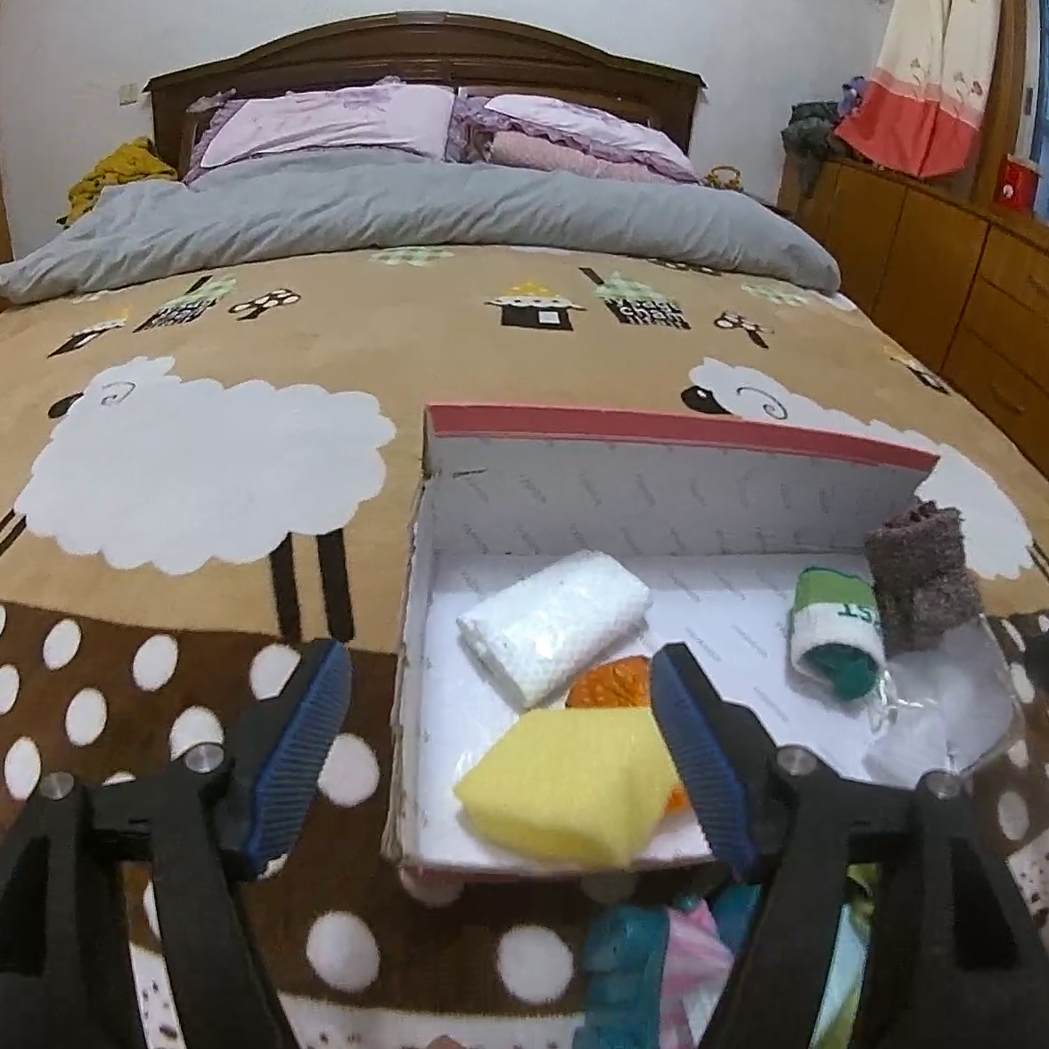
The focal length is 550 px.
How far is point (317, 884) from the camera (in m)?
0.155
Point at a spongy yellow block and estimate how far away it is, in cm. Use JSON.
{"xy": [564, 790], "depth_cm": 14.2}
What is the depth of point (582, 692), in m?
0.205
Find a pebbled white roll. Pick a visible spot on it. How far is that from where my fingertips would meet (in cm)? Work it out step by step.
Where the fingertips would meet: at (495, 650), depth ≈ 13.1 cm
Pebbled white roll: at (555, 634), depth ≈ 22.2 cm
Forward = object depth - fingertip depth = 22.2 - 13.1 = 9.1 cm
Right of the fingertips ≈ 2.5 cm
Down from the fingertips ≈ 1.7 cm
Distance = √(forward² + right² + down²) = √(9.1² + 2.5² + 1.7²) = 9.6 cm
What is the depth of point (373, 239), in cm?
77.2
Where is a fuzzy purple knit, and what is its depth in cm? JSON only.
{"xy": [921, 576], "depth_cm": 20.0}
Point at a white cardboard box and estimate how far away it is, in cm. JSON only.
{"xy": [662, 513], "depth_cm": 26.4}
